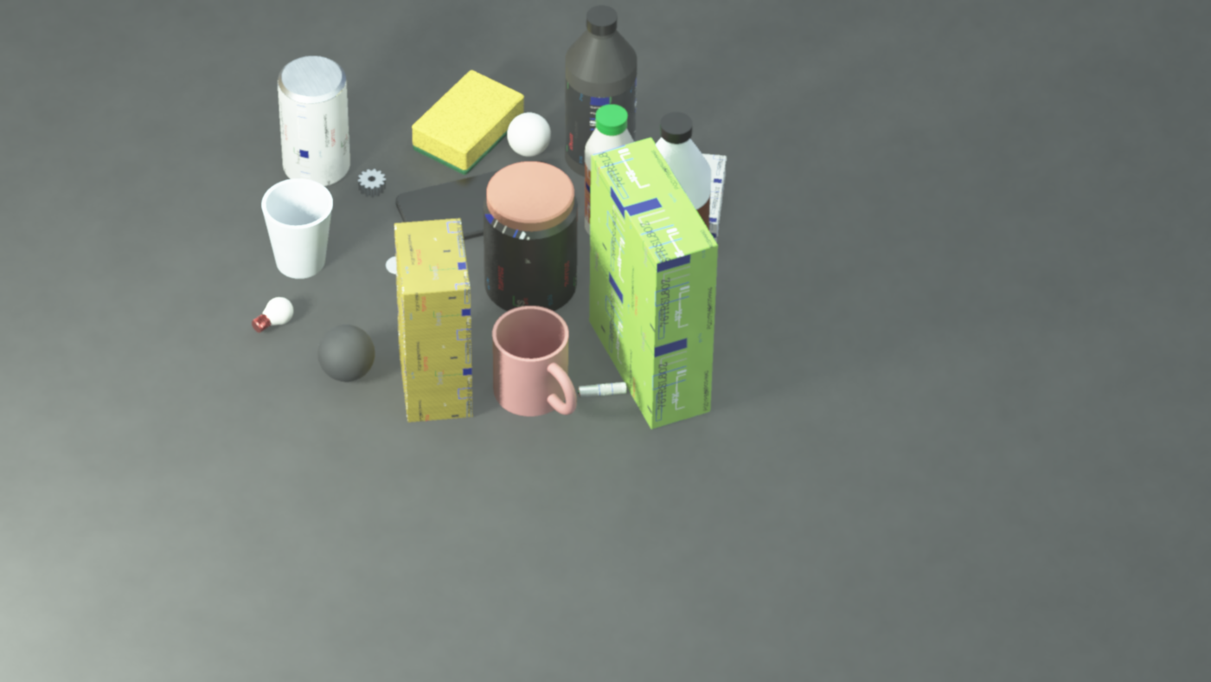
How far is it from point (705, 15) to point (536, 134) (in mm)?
278

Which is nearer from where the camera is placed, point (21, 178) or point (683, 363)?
point (683, 363)

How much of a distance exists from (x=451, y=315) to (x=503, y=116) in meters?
0.40

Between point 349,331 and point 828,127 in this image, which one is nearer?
point 349,331

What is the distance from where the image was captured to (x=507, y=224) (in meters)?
3.80

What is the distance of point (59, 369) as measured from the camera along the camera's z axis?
382.8 centimetres

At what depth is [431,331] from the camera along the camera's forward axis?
3.70 meters

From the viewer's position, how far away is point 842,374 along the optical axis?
3.84 metres

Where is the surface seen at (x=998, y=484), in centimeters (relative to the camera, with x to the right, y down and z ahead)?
(36.2, 13.2, 374.4)

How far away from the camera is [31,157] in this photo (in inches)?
158.46

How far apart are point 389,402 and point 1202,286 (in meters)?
0.80

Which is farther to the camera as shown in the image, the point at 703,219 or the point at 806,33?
the point at 806,33

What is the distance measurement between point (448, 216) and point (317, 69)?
0.19 m

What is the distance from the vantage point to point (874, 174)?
158.36 inches

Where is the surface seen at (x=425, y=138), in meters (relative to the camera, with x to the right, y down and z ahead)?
(-0.178, -0.200, 4.013)

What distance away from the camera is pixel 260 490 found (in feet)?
12.23

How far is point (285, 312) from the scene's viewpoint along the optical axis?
151.79 inches

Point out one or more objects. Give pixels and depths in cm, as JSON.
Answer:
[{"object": "battery", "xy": [602, 389], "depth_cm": 380.7}, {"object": "jar", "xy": [530, 237], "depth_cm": 380.0}]
